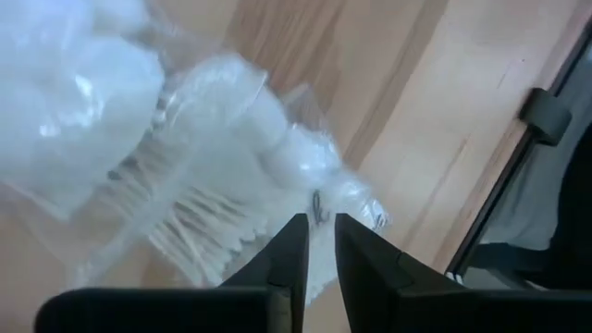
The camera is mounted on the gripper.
Question: how far from the white packets at (166, 156) are the gripper tips right now
(A) 68 millimetres
(B) 16 millimetres
(C) 33 millimetres
Answer: (A)

